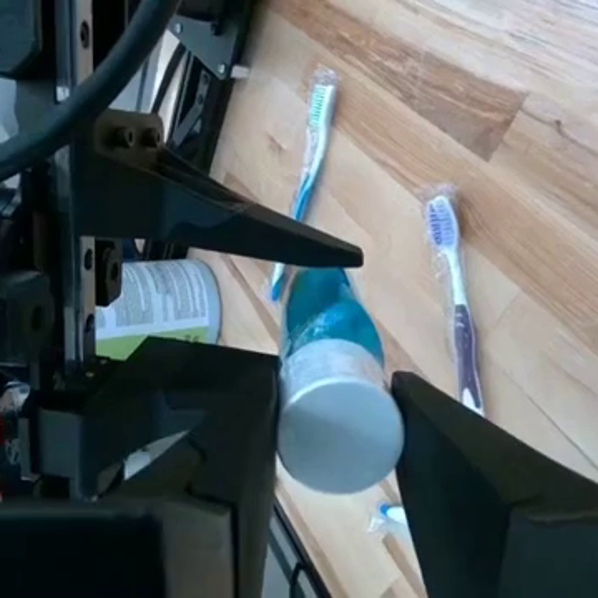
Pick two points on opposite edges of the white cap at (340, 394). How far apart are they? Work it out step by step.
Actual size ≈ 2.8 cm
Opposite edges: (340, 341), (340, 492)
Size in the image = 492 - 341 = 151 px
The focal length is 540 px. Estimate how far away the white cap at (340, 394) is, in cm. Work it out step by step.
Distance = focal length · actual size / size in the image = 540 · 2.8 / 151 = 10.0 cm
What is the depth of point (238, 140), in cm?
52.0
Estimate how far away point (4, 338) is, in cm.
13.1
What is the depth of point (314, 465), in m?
0.095
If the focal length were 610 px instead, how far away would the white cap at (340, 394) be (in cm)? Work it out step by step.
Distance = focal length · actual size / size in the image = 610 · 2.8 / 151 = 11.3 cm
